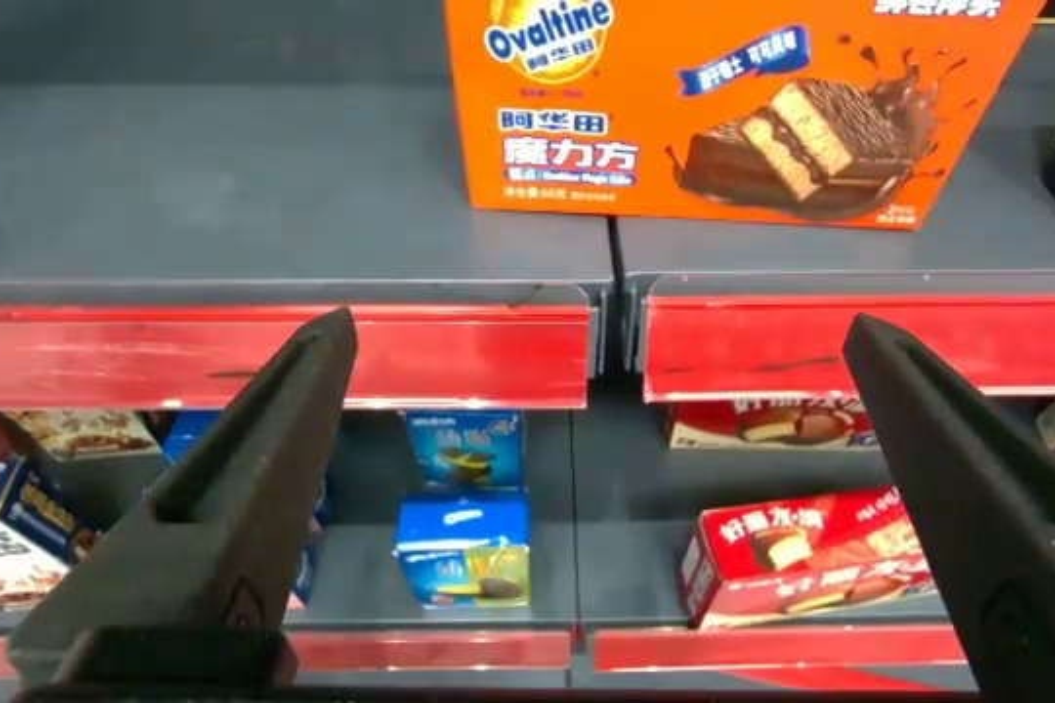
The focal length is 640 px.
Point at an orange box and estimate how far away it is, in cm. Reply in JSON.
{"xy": [760, 110], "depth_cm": 20.6}
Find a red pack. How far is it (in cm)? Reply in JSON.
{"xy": [786, 557], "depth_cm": 45.9}
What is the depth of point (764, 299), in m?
0.214
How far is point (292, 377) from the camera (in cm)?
9.9
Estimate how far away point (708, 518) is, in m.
0.477
